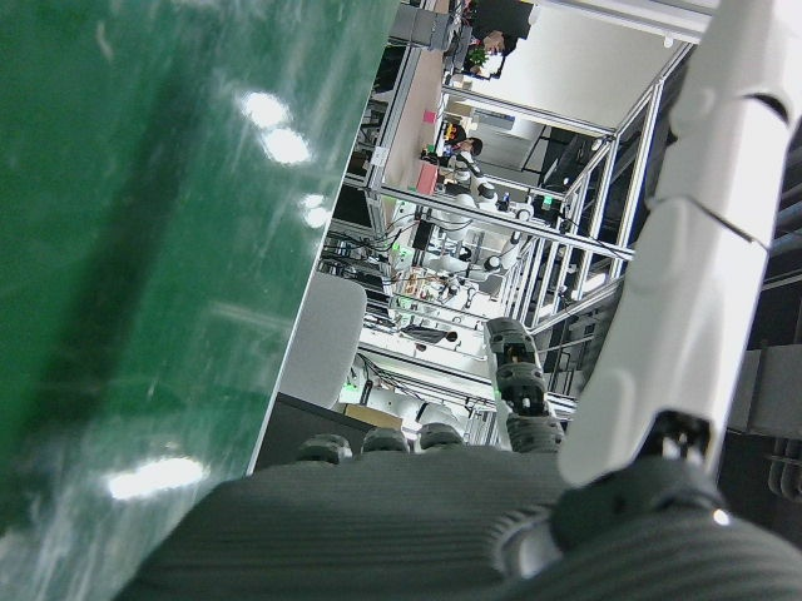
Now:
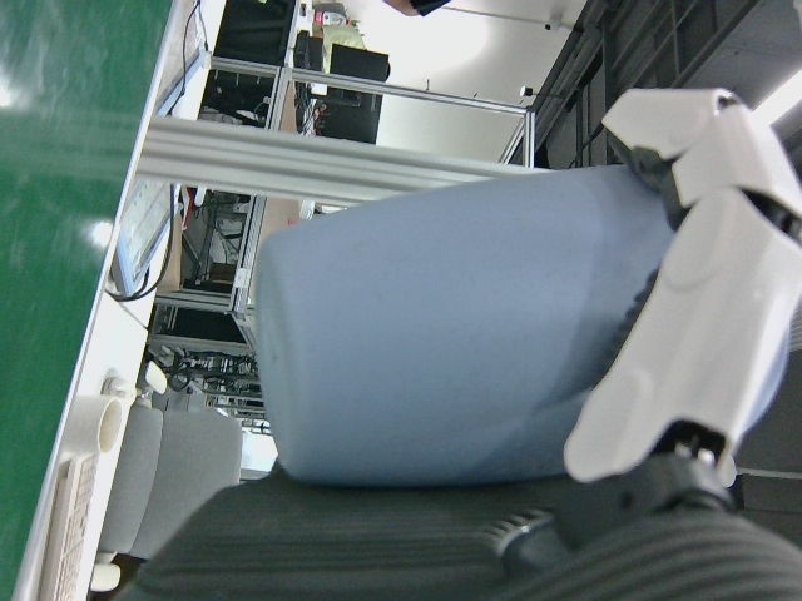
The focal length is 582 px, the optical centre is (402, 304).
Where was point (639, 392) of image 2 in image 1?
moved
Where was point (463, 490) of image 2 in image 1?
moved
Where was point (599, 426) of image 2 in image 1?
moved
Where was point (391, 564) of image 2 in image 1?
moved
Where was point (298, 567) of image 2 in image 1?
moved
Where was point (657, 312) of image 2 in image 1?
moved
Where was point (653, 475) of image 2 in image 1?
on the gripper
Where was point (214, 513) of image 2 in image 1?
on the gripper
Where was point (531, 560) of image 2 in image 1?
on the gripper
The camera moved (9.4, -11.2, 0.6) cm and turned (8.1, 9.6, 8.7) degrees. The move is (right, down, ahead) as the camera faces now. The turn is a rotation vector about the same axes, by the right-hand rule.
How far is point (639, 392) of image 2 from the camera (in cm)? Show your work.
In image 1: it moved, so can't triangulate
Estimated depth ≈ 9.0 cm
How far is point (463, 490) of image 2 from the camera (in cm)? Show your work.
In image 1: it moved, so can't triangulate
Estimated depth ≈ 11.1 cm
